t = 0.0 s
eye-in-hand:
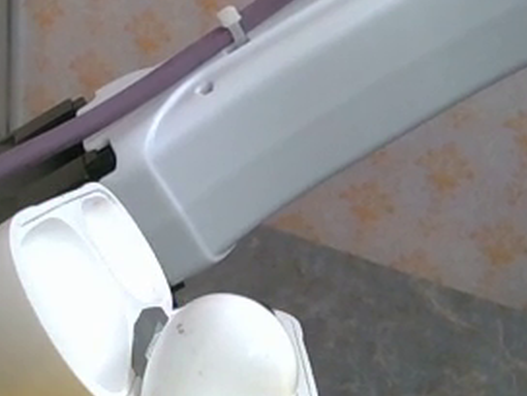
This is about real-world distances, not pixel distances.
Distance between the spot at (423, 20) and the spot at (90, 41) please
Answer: approximately 71.2cm
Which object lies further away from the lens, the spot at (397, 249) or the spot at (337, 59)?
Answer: the spot at (397, 249)
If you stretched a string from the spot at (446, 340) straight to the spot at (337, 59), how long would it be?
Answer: approximately 50.2cm
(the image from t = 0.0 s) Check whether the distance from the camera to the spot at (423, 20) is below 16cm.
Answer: no
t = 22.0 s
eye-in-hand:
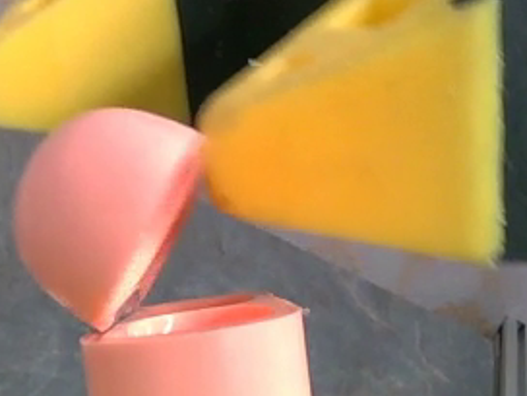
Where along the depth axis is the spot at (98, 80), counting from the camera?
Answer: approximately 17.8cm
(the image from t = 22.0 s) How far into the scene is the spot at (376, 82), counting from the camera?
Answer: approximately 9.2cm
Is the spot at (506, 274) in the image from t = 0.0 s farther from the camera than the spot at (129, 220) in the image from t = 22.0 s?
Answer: yes
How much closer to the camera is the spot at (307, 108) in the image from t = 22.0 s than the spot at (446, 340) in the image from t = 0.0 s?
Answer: 59.0cm
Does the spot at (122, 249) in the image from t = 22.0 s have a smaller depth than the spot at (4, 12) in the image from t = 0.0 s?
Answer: yes
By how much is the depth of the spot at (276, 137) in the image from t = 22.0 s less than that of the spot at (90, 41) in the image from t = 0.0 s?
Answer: 79.0cm
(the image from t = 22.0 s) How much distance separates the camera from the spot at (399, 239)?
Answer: approximately 10.0cm
